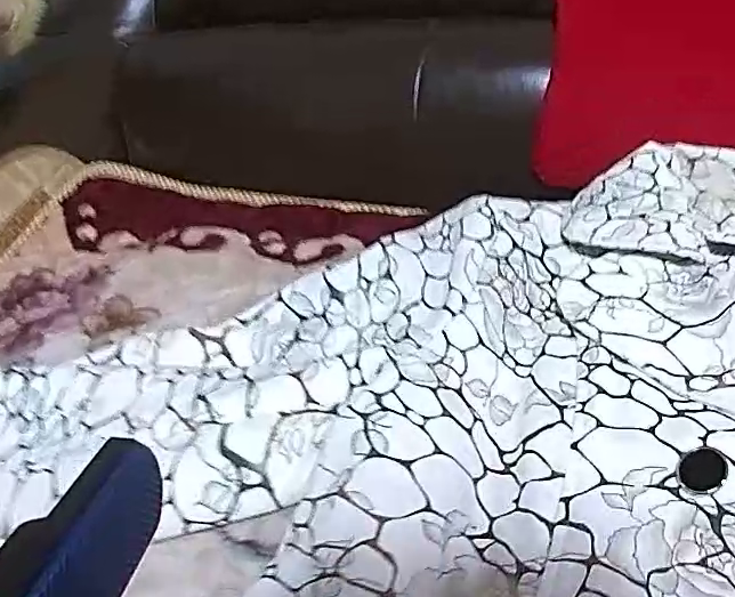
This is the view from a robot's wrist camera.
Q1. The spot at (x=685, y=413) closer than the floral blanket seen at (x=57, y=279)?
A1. Yep.

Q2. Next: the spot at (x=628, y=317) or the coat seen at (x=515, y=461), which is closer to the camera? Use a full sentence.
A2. Of the spot at (x=628, y=317) and the coat seen at (x=515, y=461), the one in front from the camera's view is the coat seen at (x=515, y=461).

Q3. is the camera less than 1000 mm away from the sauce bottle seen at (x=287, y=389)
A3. I don't see the sauce bottle anywhere in the frame.

